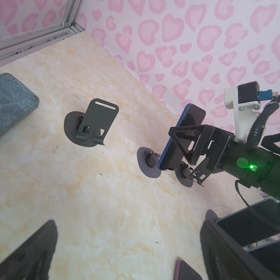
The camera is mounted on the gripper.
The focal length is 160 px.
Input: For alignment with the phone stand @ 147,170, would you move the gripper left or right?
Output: Right
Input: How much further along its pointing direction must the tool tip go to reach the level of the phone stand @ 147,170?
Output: 10.3 inches
